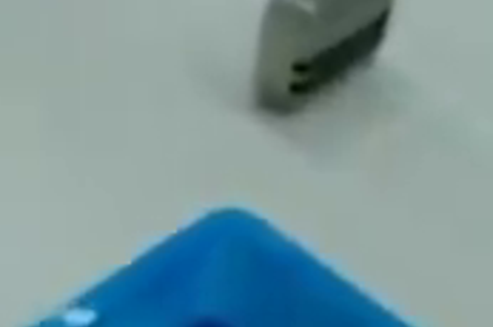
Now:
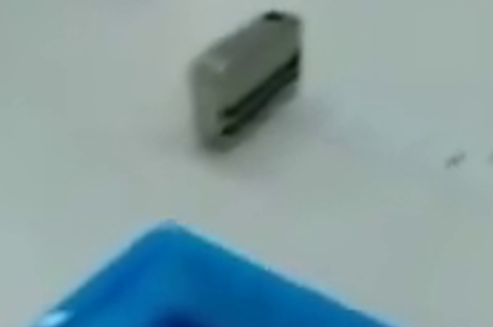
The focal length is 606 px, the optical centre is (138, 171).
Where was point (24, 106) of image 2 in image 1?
[46, 18]
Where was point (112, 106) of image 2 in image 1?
[153, 36]
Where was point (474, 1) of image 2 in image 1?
out of view
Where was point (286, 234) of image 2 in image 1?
[361, 234]
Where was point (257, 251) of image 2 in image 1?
[325, 250]
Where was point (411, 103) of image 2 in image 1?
out of view
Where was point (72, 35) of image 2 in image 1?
out of view
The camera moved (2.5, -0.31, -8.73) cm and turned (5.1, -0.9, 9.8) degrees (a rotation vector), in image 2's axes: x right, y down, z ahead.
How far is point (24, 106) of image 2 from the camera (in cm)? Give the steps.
Match in image 1: (46, 18)
Lens distortion: too large to triangulate
Depth by eye: about 50.9 cm
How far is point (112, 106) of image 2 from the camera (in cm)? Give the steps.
Match in image 1: (153, 36)
Lens distortion: small
Corrected for the turn = (153, 36) rotated by (-5.1, 0.9, -9.8) degrees = (144, 90)
Disparity in x = 144 - 112 = 32 px
Pixels from centre = 144 - 138 = 6 px
Depth = (focal length * move right - pixels from centre * move ahead) / disparity = (606 * 2.5 - 6 * (-8.73)) / 32 = (1515 - (-52.38)) / 32 = 1567.38 / 32 = 49.0 cm
